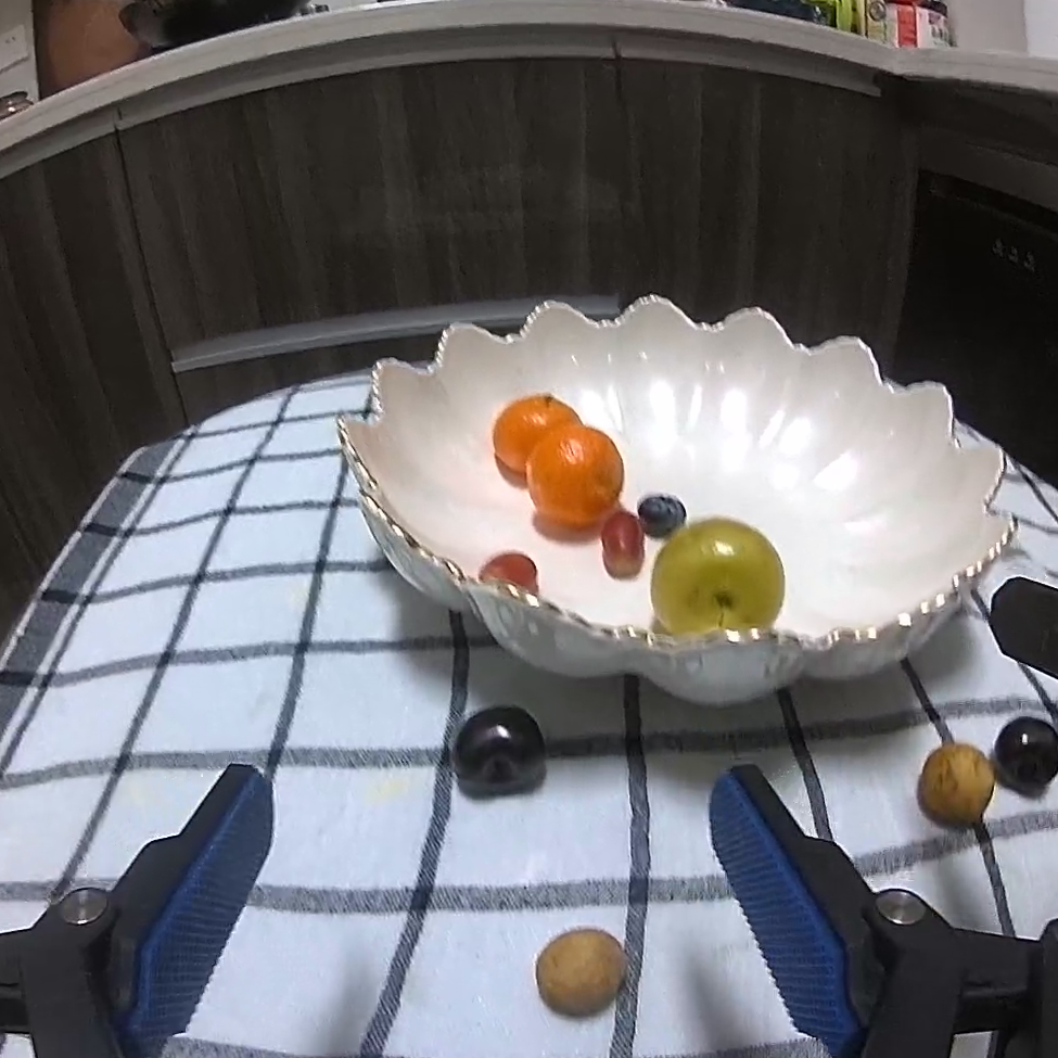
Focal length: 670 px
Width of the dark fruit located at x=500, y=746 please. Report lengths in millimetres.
28 millimetres

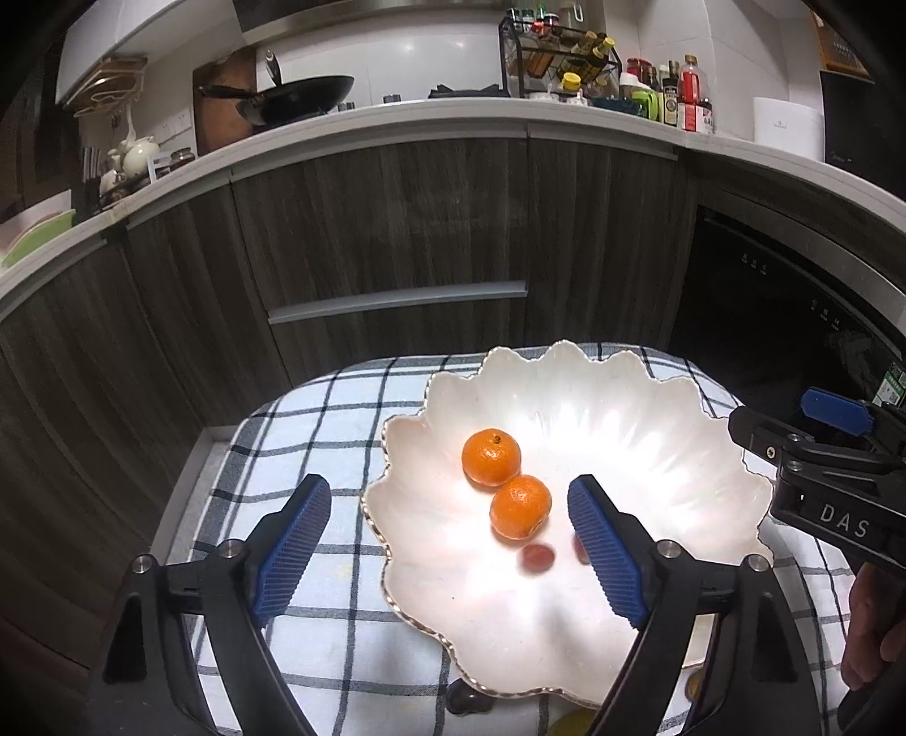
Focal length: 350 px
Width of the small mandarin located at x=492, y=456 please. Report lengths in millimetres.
44 millimetres

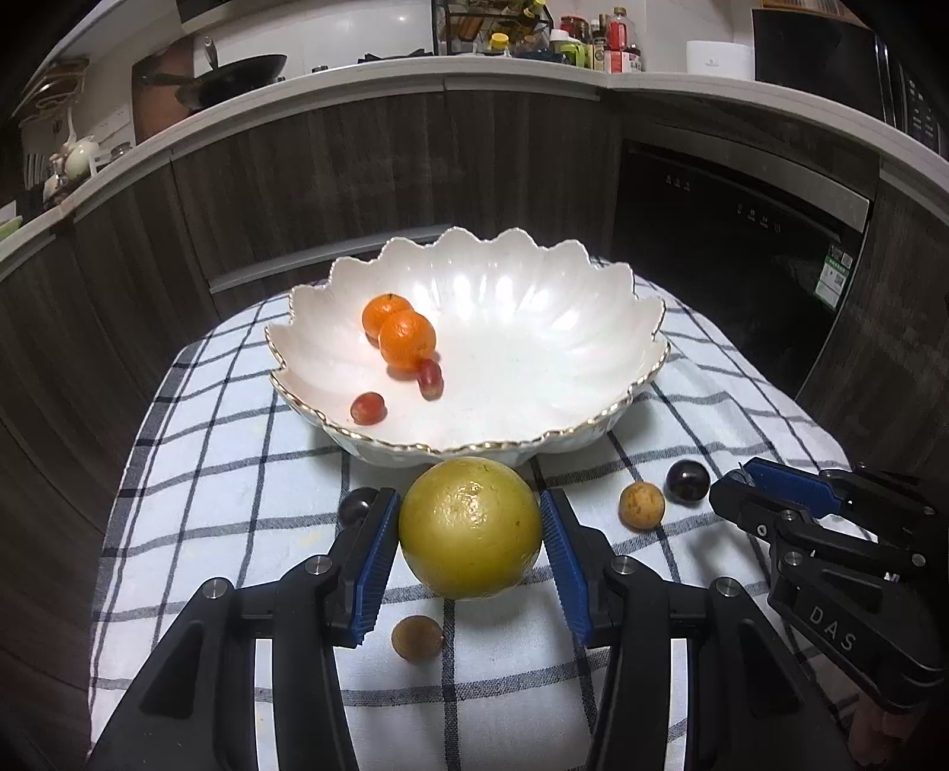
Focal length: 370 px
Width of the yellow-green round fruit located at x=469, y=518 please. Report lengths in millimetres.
42 millimetres

